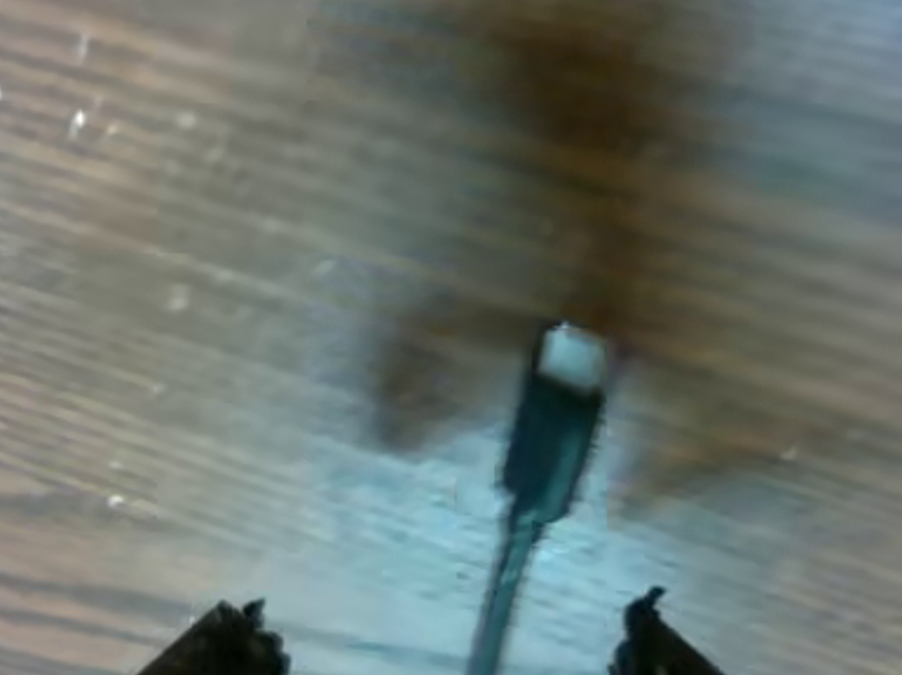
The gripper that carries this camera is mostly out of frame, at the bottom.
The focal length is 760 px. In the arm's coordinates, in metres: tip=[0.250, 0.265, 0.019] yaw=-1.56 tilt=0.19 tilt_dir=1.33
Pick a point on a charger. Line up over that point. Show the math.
Charger: pixel (547, 434)
Going straight down, the gripper lands at: (484, 521)
Error right in the picture ≈ 0.009 m
Error up in the picture ≈ 0.018 m
Picture right, in the arm's axes = (cos(yaw), sin(yaw)) = (cos(-1.56), sin(-1.56)) = (0.011, -1.000)
Picture up, in the arm's axes = (-sin(yaw), cos(yaw)) = (1.000, 0.011)
Move = error right · picture right + error up · picture up = 0.009 · (0.011, -1.000) + 0.018 · (1.000, 0.011) = (0.018, -0.009) m
New position = tip + move = (0.250, 0.265) + (0.018, -0.009) = (0.268, 0.256) m
Length of the move = √(0.018² + (-0.009)²) = 0.02012 m
Lined up already (within 0.02 m)? 0.02012 ≥ 0.02, so no
